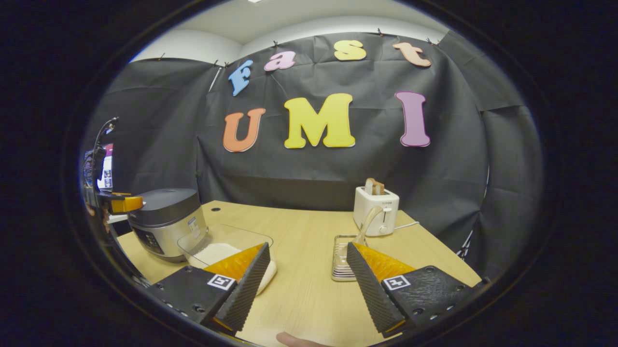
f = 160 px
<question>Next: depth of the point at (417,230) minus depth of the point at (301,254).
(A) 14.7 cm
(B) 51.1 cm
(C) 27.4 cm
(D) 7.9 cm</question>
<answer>D</answer>
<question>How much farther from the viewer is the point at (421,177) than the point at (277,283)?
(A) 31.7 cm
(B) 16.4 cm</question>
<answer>A</answer>
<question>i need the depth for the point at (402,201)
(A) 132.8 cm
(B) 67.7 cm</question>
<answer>B</answer>
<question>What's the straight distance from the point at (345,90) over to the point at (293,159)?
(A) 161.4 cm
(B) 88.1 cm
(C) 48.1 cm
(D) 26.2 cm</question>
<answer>C</answer>
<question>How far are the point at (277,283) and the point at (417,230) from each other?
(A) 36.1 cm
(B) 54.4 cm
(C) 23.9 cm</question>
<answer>B</answer>
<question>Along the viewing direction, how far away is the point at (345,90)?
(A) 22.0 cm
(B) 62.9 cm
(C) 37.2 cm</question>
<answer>B</answer>
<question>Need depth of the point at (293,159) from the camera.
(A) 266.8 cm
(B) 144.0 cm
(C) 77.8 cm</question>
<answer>C</answer>
